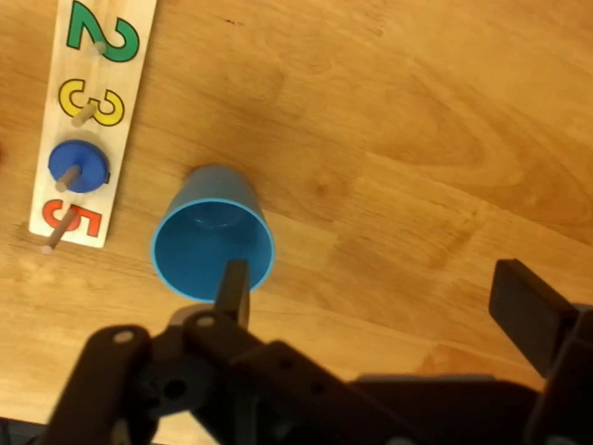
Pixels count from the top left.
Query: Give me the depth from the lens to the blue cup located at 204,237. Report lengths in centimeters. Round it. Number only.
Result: 36
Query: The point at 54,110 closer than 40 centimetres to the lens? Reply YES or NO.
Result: YES
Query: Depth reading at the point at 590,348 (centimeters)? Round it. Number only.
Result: 10
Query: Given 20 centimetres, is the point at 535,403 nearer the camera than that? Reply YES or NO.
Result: YES
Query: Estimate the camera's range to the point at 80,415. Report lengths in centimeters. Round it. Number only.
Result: 8
